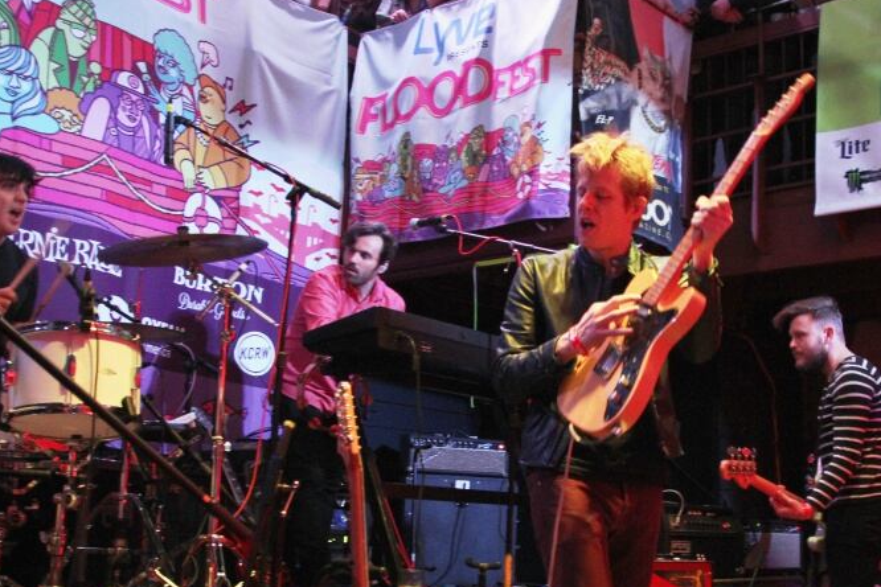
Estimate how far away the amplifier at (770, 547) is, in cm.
569.9
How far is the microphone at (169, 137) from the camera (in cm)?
407.0
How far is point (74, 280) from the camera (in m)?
3.475
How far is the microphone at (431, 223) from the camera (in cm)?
387.7
